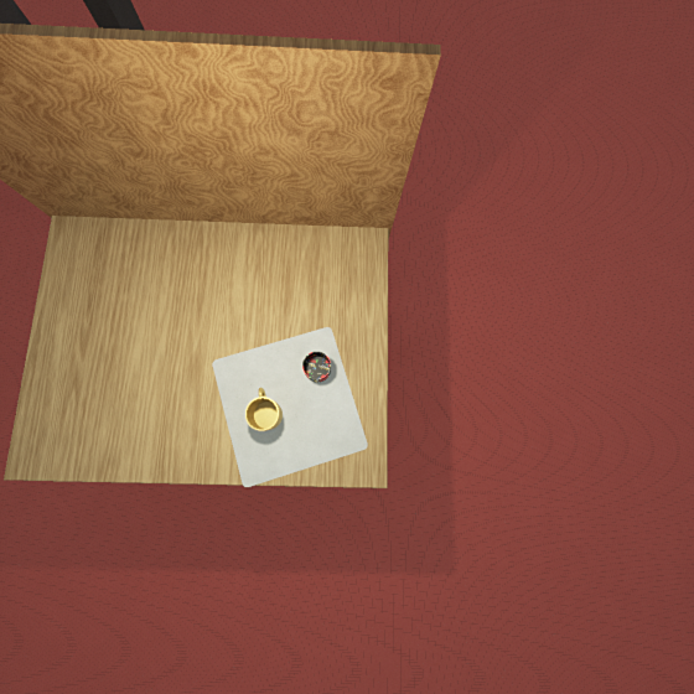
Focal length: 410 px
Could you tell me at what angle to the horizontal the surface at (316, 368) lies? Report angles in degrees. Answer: 0°
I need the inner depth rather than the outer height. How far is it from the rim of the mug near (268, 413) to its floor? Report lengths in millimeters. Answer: 92 millimeters
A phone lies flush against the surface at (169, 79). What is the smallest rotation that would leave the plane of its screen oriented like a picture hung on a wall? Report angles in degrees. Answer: 0°
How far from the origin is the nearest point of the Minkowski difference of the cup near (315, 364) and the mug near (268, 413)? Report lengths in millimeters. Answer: 103 millimeters
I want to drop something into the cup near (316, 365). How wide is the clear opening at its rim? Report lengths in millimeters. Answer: 71 millimeters
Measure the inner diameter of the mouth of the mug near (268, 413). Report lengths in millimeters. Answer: 76 millimeters
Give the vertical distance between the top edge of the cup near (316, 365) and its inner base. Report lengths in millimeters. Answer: 66 millimeters
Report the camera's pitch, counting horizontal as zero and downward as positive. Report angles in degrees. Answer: 78°
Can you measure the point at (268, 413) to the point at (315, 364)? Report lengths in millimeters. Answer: 181 millimeters
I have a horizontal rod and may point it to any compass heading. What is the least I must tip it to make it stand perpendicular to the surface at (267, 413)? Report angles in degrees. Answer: 90°
